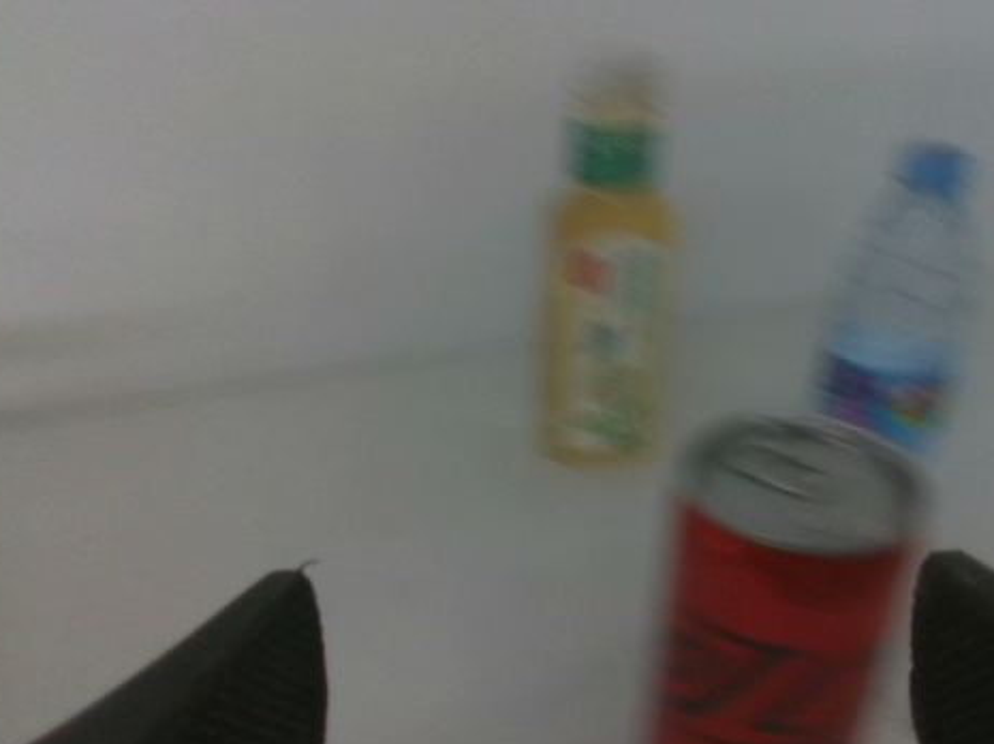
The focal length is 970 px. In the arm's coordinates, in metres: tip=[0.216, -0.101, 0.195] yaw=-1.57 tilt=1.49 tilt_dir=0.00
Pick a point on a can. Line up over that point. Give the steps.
Can: pixel (800, 512)
Spot straight below the gripper: below the image
Offset right in the image ≈ 0.041 m
Offset up in the image ≈ 0.075 m
Image right, in the arm's axes = (cos(yaw), sin(yaw)) = (cos(-1.57), sin(-1.57)) = (0.001, -1.000)
Image up, in the arm's axes = (-sin(yaw), cos(yaw)) = (1.000, 0.001)
Move = offset right · image right + offset up · image up = 0.041 · (0.001, -1.000) + 0.075 · (1.000, 0.001) = (0.075, -0.041) m
Target = tip + move = (0.216, -0.101) + (0.075, -0.041) = (0.291, -0.142) m
Length of the move = √(0.075² + (-0.041)²) = 0.085 m
Lined up before moving (within 0.02 m)? 0.085 ≥ 0.02, so no
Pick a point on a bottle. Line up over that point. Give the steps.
Bottle: pixel (610, 259)
Spot straight below the gripper: below the image
Offset right in the image ≈ 0.011 m
Offset up in the image ≈ 0.330 m
Image right, in the arm's axes = (cos(yaw), sin(yaw)) = (cos(-1.57), sin(-1.57)) = (0.001, -1.000)
Image up, in the arm's axes = (-sin(yaw), cos(yaw)) = (1.000, 0.001)
Move = offset right · image right + offset up · image up = 0.011 · (0.001, -1.000) + 0.330 · (1.000, 0.001) = (0.330, -0.011) m
Target = tip + move = (0.216, -0.101) + (0.330, -0.011) = (0.546, -0.112) m
Length of the move = √(0.330² + (-0.011)²) = 0.330 m
Lined up before moving (within 0.02 m)? 0.330 ≥ 0.02, so no
